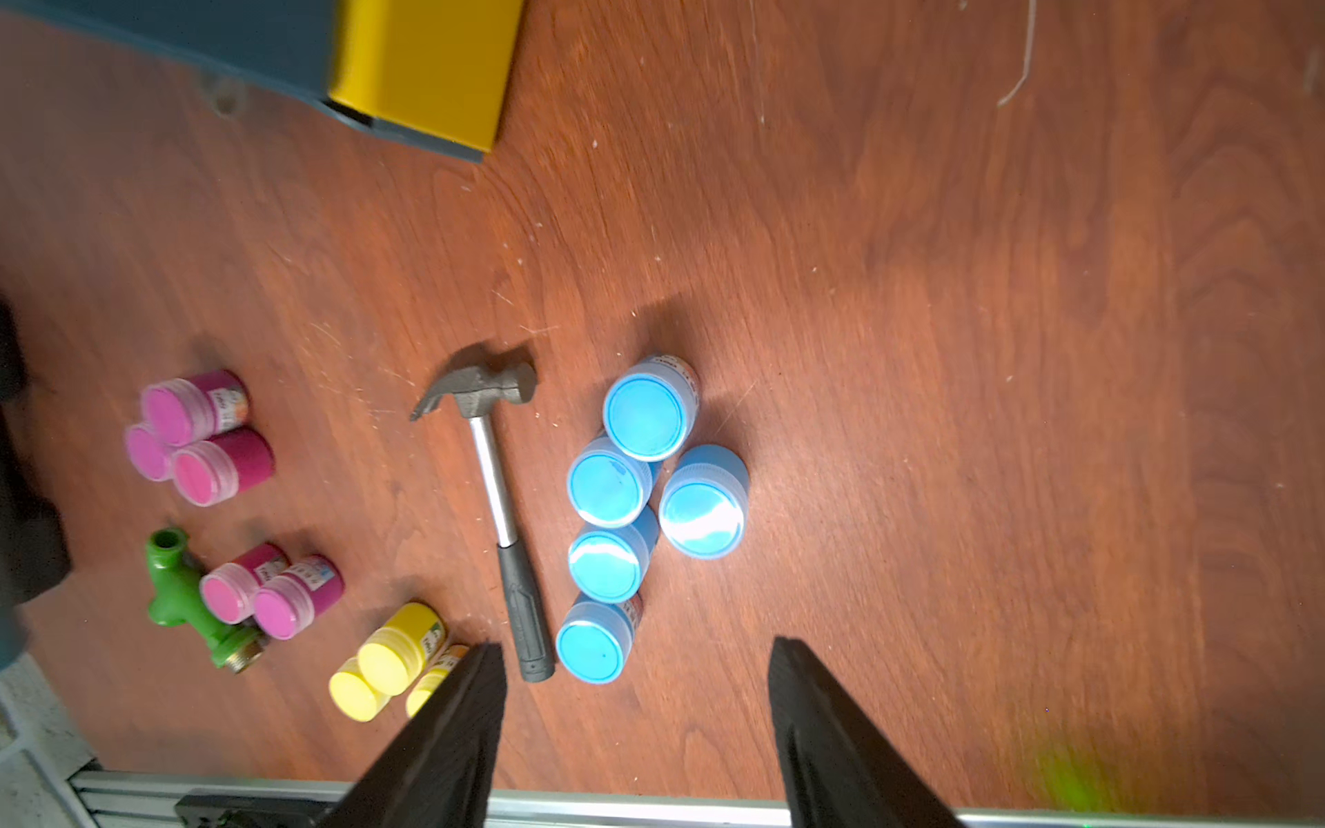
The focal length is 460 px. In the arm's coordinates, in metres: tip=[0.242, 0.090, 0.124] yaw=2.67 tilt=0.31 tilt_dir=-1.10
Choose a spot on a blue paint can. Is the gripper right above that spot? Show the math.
Blue paint can: at (706, 495)
Going straight down, the gripper lands at: (698, 492)
Gap right in the picture ~ 0.003 m
Gap up in the picture ~ -0.001 m
Picture right, in the arm's axes = (cos(yaw), sin(yaw)) = (cos(2.67), sin(2.67)) = (-0.891, 0.454)
Picture up, in the arm's axes = (-sin(yaw), cos(yaw)) = (-0.454, -0.891)
Move = gap right * picture right + gap up * picture up = 0.003 * (-0.891, 0.454) + (-0.001) * (-0.454, -0.891) = (-0.002, 0.002) m
Goal = tip + move = (0.242, 0.090) + (-0.002, 0.002) = (0.240, 0.092) m
Distance to move = sqrt((-0.002)**2 + 0.002**2) = 0.003 m
Lined up (within 0.02 m)? 0.003 < 0.02, so yes
